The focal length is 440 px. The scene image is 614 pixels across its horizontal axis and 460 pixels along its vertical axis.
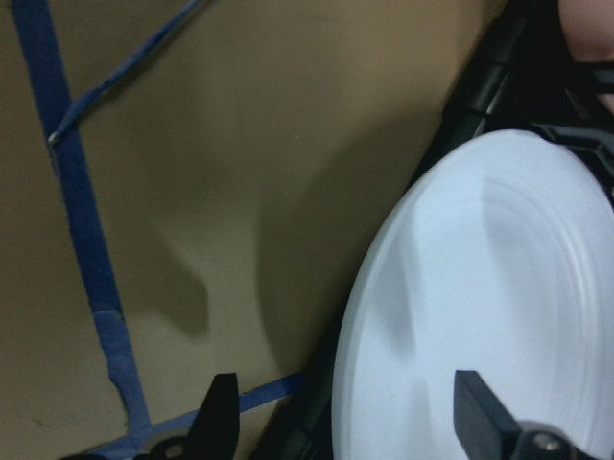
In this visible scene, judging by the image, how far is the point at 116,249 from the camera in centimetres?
15.5

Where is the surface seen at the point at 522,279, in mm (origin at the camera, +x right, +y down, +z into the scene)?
(108, 26, 226)

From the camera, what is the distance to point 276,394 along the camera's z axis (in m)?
0.198

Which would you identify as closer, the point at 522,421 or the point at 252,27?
the point at 252,27

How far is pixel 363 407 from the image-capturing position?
0.586 ft

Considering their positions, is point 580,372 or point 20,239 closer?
point 20,239

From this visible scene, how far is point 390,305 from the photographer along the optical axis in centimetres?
18.5

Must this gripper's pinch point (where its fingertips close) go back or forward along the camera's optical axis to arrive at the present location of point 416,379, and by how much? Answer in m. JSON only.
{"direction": "forward", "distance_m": 0.042}

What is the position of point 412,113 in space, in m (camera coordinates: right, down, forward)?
(0.044, -0.051, 0.195)

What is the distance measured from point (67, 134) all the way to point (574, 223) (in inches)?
8.83

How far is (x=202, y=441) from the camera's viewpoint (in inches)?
4.15

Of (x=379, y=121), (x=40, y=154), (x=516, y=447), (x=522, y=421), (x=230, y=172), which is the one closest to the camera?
(x=516, y=447)

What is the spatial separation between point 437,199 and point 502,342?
0.097 m

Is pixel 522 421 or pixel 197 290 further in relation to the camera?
pixel 522 421

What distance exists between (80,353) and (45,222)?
0.049 meters

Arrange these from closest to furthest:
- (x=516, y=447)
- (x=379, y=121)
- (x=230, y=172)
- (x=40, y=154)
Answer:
1. (x=516, y=447)
2. (x=40, y=154)
3. (x=230, y=172)
4. (x=379, y=121)

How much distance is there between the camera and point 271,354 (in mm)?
193

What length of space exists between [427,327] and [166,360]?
0.112 meters

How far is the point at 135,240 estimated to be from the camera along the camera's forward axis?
15.7 centimetres

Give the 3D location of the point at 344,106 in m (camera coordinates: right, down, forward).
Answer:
(0.014, -0.050, 0.181)

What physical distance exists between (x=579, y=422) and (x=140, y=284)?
23.1 centimetres

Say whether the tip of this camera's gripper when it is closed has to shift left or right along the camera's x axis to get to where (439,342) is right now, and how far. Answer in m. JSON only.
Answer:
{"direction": "right", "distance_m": 0.048}

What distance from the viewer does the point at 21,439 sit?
156 millimetres

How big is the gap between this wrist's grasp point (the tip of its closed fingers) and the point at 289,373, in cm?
4.5

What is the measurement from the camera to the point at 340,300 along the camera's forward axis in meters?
0.202

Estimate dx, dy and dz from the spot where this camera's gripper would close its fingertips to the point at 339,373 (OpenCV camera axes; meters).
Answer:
(-0.002, -0.009, -0.009)

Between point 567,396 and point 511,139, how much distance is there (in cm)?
14.9
